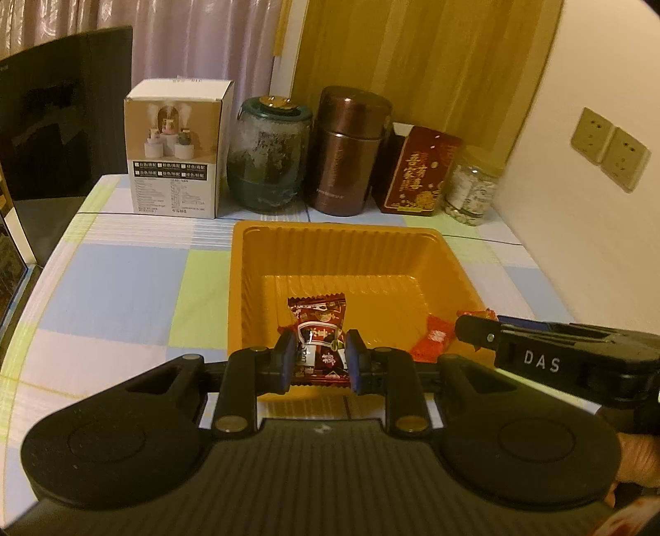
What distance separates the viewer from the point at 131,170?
35.4 centimetres

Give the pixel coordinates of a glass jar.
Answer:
[268, 153]

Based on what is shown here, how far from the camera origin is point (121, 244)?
13.98 inches

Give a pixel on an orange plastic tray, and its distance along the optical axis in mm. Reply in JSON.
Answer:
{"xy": [256, 264], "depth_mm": 358}

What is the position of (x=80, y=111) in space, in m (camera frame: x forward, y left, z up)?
(0.410, 0.476, 0.296)

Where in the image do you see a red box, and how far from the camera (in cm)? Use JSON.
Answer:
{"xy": [416, 173], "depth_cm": 48.3}

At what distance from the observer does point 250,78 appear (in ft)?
3.541

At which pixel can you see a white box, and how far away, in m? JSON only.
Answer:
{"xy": [177, 153], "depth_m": 0.352}

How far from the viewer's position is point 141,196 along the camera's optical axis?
15.13 inches

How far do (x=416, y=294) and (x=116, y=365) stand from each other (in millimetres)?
369

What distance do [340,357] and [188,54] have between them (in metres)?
1.361

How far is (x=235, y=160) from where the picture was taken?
1.352 feet

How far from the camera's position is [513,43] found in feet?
1.309

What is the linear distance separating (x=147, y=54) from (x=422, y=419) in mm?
1434

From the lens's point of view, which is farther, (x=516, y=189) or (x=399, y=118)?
(x=516, y=189)

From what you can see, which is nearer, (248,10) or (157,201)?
(157,201)

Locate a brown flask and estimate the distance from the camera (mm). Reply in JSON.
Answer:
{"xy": [346, 153], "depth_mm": 433}

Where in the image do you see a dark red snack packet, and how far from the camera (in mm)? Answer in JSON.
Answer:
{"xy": [318, 330], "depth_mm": 152}

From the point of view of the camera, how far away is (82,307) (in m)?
0.272

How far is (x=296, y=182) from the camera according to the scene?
1.464ft

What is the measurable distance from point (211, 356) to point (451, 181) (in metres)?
0.524

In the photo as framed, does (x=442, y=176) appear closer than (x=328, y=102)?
No

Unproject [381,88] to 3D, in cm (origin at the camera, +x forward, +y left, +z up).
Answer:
(46.0, -10.0, 29.3)
